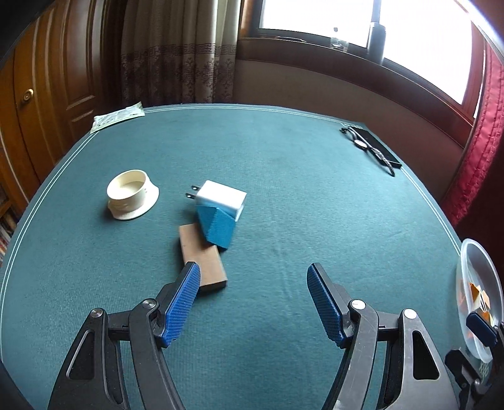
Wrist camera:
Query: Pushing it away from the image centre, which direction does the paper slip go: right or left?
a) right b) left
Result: b
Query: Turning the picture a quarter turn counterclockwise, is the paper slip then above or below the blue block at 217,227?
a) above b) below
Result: b
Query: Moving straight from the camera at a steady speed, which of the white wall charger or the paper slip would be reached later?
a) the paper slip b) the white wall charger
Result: a
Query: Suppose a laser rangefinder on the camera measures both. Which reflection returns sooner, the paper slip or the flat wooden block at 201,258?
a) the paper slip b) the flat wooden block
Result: b
